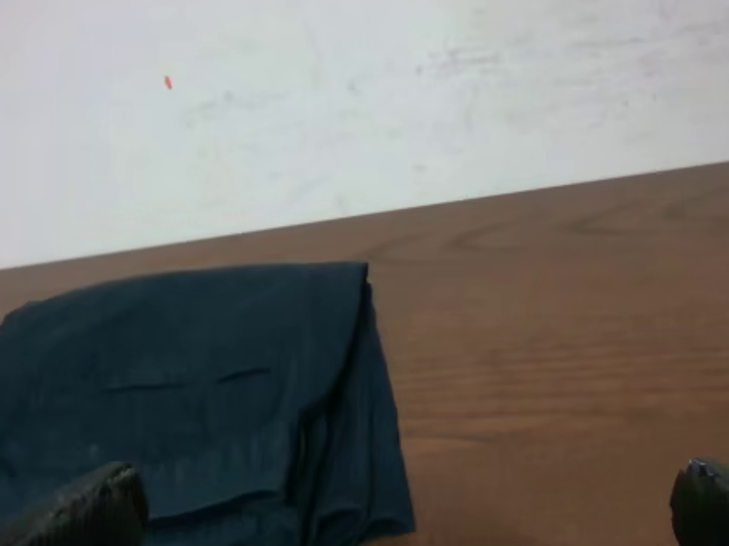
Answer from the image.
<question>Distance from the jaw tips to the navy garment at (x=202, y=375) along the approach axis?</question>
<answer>Around 0.193 meters</answer>
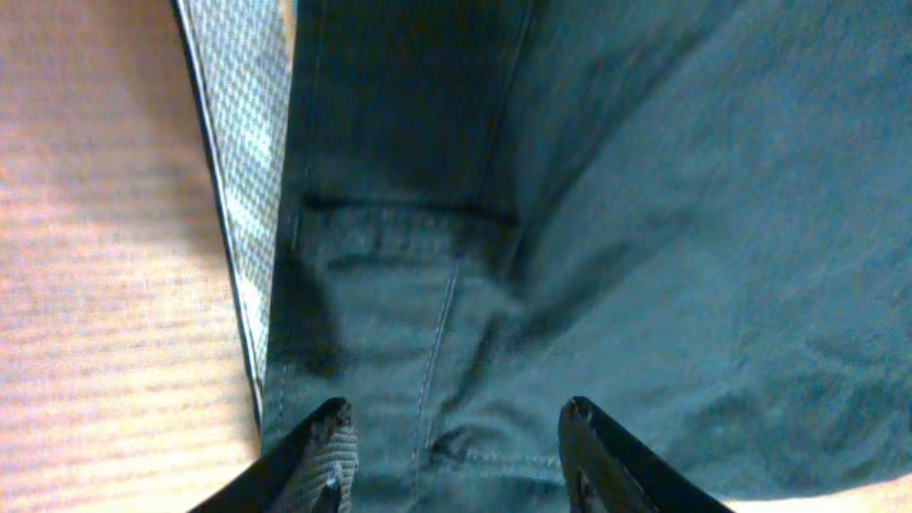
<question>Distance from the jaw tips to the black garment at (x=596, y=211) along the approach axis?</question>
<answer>Around 0.044 meters</answer>
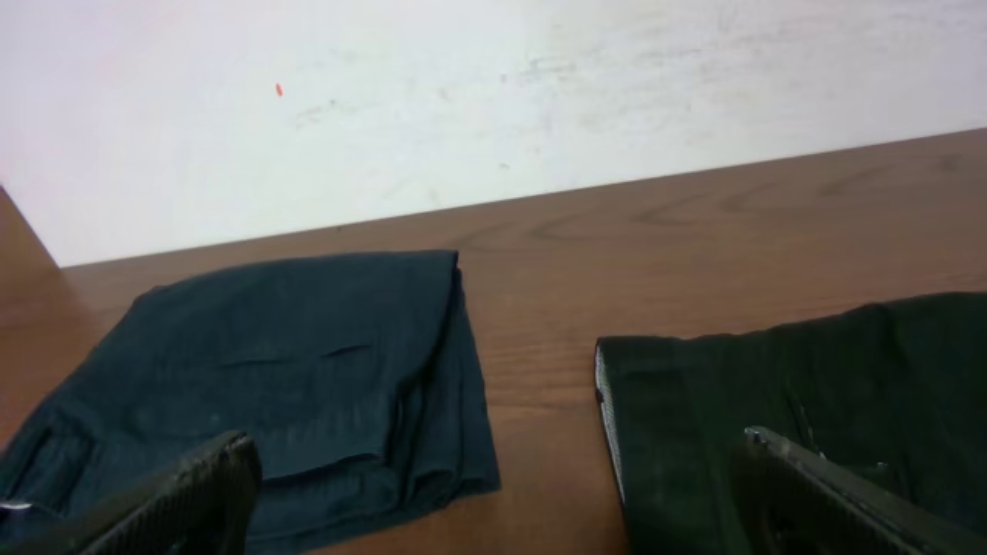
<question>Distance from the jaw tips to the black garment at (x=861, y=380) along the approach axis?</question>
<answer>Around 0.161 meters</answer>
